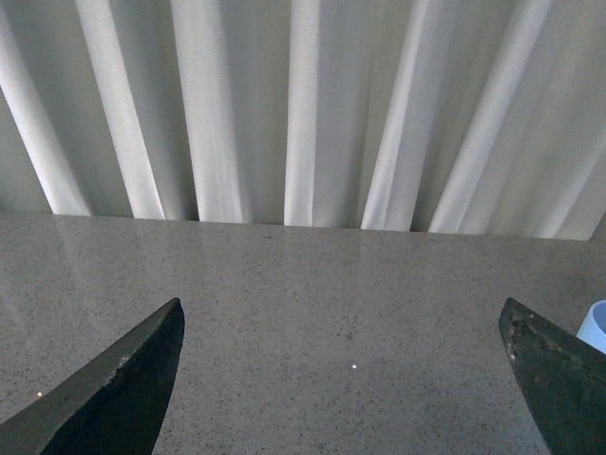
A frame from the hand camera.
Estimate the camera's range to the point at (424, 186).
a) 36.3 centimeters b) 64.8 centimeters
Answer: b)
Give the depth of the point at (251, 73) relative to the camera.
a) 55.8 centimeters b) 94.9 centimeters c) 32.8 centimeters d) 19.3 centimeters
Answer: a)
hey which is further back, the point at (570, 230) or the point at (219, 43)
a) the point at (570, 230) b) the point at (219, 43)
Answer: a)
